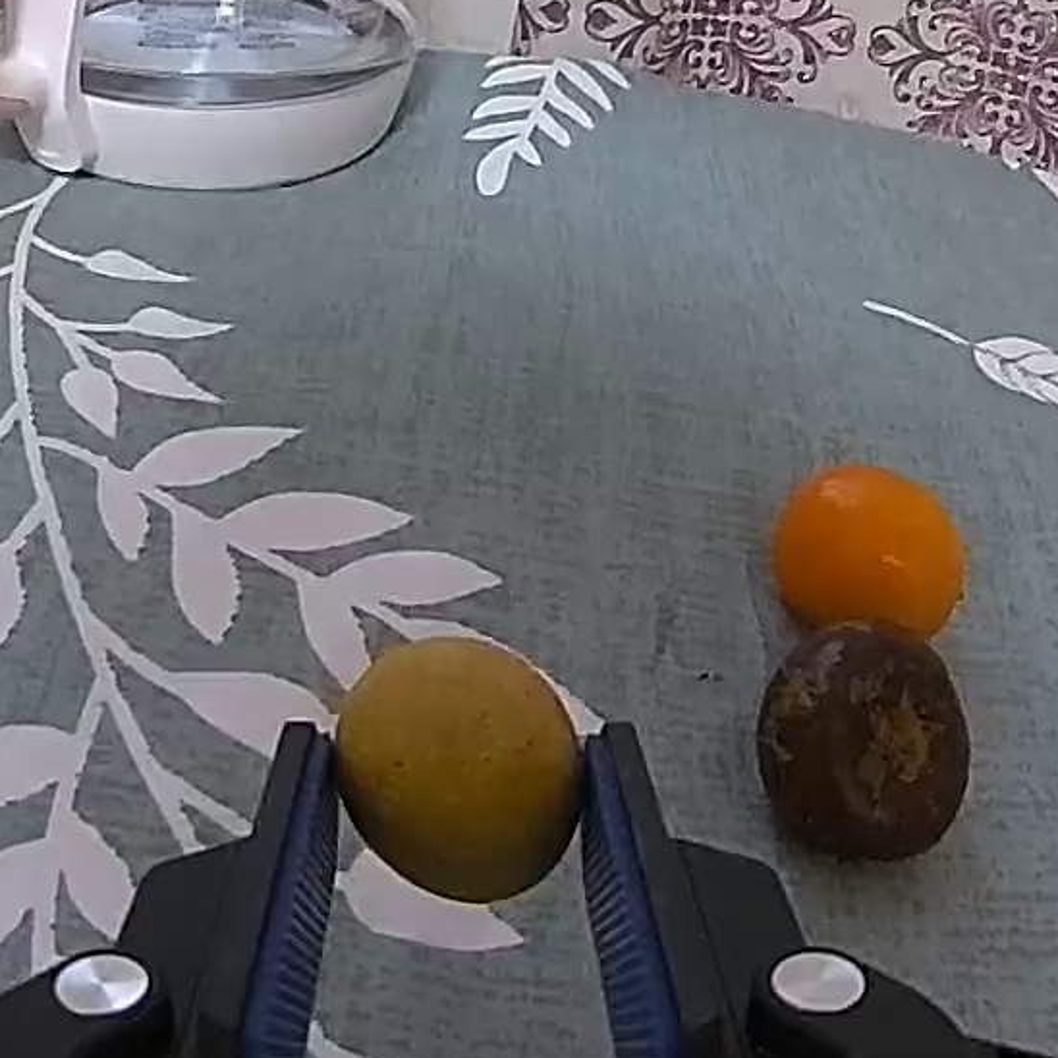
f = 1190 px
How wide is the yellow-green fruit seen at <458, 794> from the gripper's point of view? No need to be exact.
24 mm
Please tell me whether the yellow-green fruit seen at <458, 794> or the dark brown fruit seen at <854, 742> is farther from the camera.
Options: the yellow-green fruit | the dark brown fruit
the dark brown fruit
Could you tell me how far apart the dark brown fruit seen at <854, 742> and the yellow-green fruit seen at <458, 794> really are?
Options: 46 mm | 101 mm
101 mm
